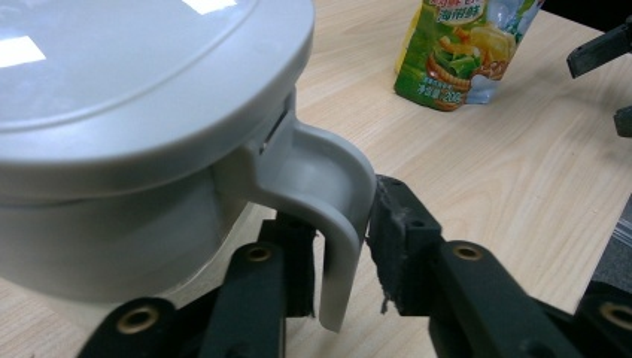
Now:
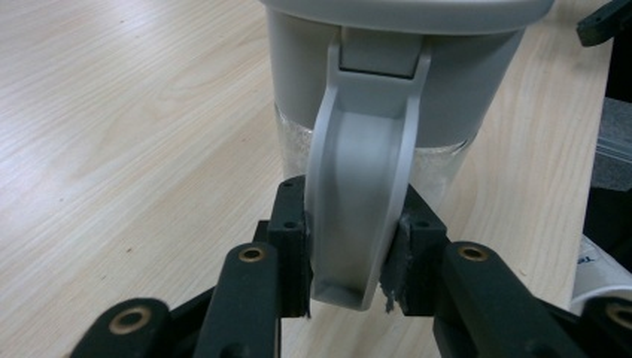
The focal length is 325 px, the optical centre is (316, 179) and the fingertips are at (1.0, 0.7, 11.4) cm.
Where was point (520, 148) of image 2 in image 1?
[522, 227]
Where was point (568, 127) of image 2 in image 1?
[581, 218]
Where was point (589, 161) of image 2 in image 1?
[593, 260]
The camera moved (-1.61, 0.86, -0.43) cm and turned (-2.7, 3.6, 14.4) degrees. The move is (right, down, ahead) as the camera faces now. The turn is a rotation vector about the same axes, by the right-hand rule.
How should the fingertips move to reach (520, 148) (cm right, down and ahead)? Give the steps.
Same point in image 1: (522, 227)
Lens distortion: small
Without the rotation = (522, 227) rotated by (2.7, -3.6, -14.4) degrees = (498, 162)
Shift in x = 498 - 520 = -22 px
Pixels from centre = 498 - 316 = 182 px
Depth = (focal length × move right - pixels from centre × move ahead) / shift = (325 × (-1.61) - 182 × (-0.43)) / (-22) = (-523.25 - (-78.26)) / (-22) = -444.99 / (-22) = 20.2 cm
Right of the camera ≈ 12.9 cm
Down from the camera ≈ -1.9 cm
From the fingertips = (right, down, depth) - fingertips = (12.9, -1.9, 20.2) - (1.0, 0.7, 11.4) = (11.9, -2.6, 8.8) cm
Between the fingers? no
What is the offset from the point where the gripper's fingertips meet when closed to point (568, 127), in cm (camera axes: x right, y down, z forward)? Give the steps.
Same point in image 1: (581, 218)
Lens distortion: small
Without the rotation = (581, 218) rotated by (2.7, -3.6, -14.4) degrees = (548, 140)
Shift in x = 548 - 568 = -20 px
Pixels from centre = 548 - 316 = 232 px
Depth = (focal length × move right - pixels from centre × move ahead) / shift = (325 × (-1.61) - 232 × (-0.43)) / (-20) = (-523.25 - (-99.76)) / (-20) = -423.49 / (-20) = 21.2 cm
Right of the camera ≈ 16.7 cm
Down from the camera ≈ -3.4 cm
From the fingertips = (right, down, depth) - fingertips = (16.7, -3.4, 21.2) - (1.0, 0.7, 11.4) = (15.7, -4.1, 9.8) cm
Between the fingers? no
